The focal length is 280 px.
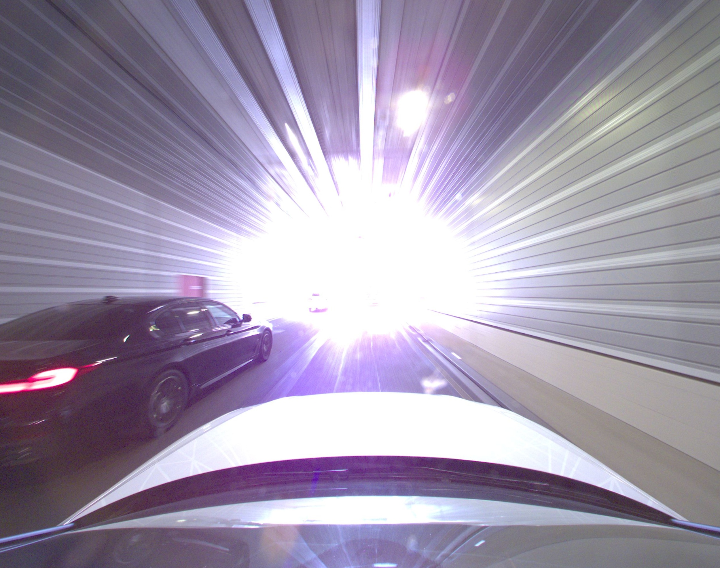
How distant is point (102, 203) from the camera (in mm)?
6260

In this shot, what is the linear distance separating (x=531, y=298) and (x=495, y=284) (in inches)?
51.5

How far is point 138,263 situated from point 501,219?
8664mm

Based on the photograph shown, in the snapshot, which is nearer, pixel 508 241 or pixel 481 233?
pixel 508 241

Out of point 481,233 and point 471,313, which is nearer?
point 481,233

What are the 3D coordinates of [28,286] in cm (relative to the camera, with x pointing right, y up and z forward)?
(-572, -5, 489)

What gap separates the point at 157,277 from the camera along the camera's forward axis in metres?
7.82

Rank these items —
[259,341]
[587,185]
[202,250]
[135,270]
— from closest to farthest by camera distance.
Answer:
[587,185], [259,341], [135,270], [202,250]

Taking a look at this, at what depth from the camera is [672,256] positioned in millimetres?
2485

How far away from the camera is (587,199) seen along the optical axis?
3417 mm

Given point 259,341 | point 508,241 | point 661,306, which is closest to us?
point 661,306

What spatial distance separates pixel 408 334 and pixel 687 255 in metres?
7.14

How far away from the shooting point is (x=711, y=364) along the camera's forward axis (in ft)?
7.22

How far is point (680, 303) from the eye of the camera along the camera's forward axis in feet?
7.92

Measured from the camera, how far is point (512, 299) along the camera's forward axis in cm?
519

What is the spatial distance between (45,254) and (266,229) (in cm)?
1087

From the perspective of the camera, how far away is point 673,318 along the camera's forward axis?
248cm

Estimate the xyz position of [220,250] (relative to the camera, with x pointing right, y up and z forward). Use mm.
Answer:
(-5497, 1291, 11099)

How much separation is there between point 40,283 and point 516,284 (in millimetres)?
8574

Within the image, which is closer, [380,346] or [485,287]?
[485,287]

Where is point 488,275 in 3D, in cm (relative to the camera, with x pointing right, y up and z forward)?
(286, 17, 617)

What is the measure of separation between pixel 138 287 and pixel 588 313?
9.28 m

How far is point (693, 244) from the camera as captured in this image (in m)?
2.32
